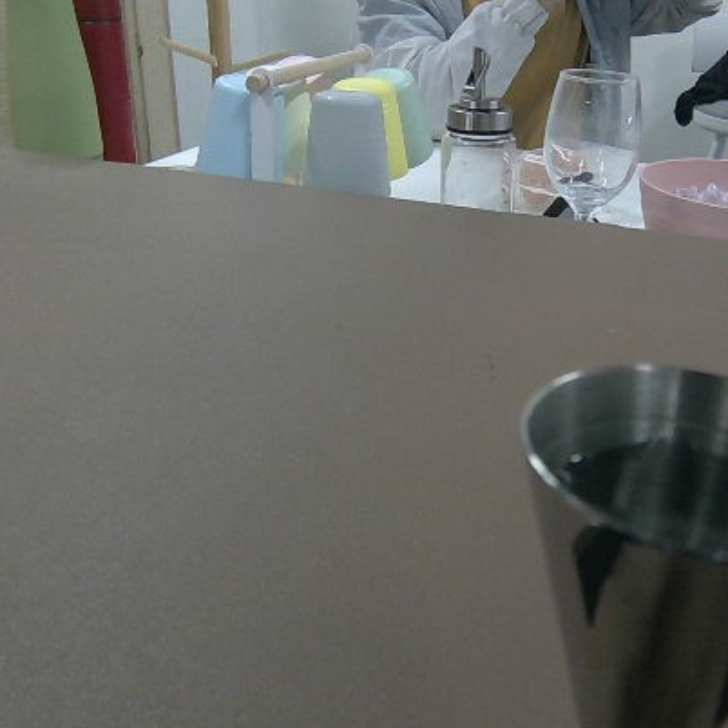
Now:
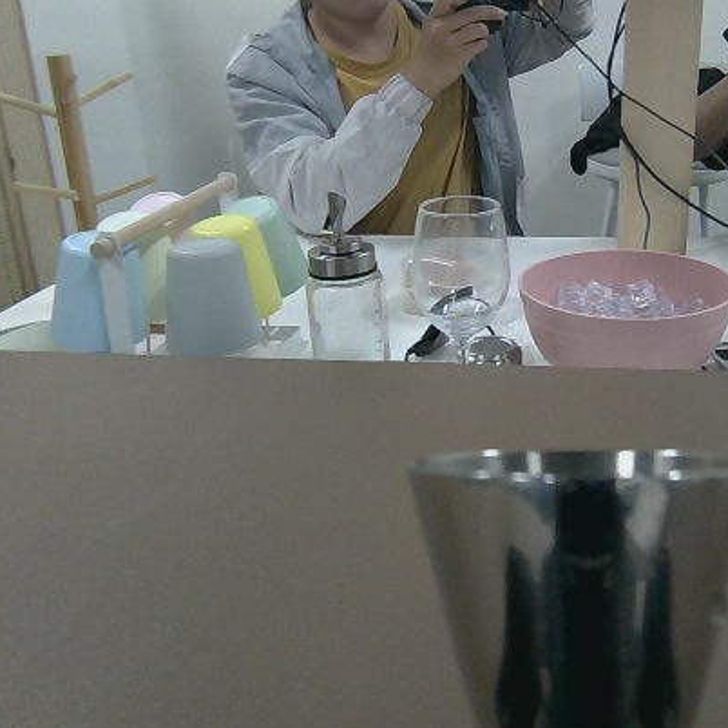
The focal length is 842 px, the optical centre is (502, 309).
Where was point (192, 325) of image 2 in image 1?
[330, 170]
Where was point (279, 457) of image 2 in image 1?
[419, 268]
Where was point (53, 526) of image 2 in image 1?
[217, 291]
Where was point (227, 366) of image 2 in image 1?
[364, 202]
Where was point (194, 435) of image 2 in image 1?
[339, 245]
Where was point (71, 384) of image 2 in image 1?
[222, 199]
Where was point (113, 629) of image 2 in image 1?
[279, 364]
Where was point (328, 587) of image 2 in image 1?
[473, 360]
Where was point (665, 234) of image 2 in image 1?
out of view
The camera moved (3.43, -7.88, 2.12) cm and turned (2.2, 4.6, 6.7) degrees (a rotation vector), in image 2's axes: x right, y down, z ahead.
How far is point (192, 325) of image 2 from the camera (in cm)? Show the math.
In image 1: (330, 170)
Lens distortion: small
With the camera's turn undone = (330, 170) rotated by (-2.2, -4.6, -6.7) degrees = (246, 226)
Parallax in y = 226 − 325 = -99 px
Pixels from centre = 226 − 309 = -83 px
Depth = (focal length × move down − pixels from centre × move ahead) / parallax = (842 × (-7.88) − (-83) × 2.12) / (-99) = (-6634.96 − (-175.96)) / (-99) = -6459 / (-99) = 65.2 cm
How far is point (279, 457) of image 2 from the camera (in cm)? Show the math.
In image 1: (419, 268)
Lens distortion: small
With the camera's turn undone = (419, 268) rotated by (-2.2, -4.6, -6.7) degrees = (348, 314)
Parallax in y = 314 − 457 = -143 px
Pixels from centre = 314 − 309 = 5 px
Depth = (focal length × move down − pixels from centre × move ahead) / parallax = (842 × (-7.88) − 5 × 2.12) / (-143) = (-6634.96 − 10.6) / (-143) = -6645.56 / (-143) = 46.5 cm
